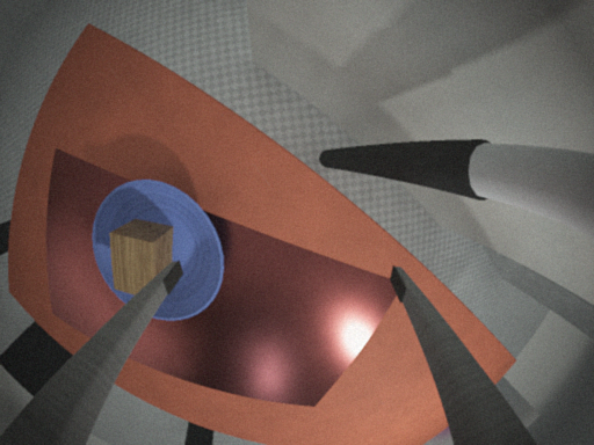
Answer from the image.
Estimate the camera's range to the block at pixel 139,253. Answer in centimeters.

20

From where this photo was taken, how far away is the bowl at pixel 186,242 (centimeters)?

26

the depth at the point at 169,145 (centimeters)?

23

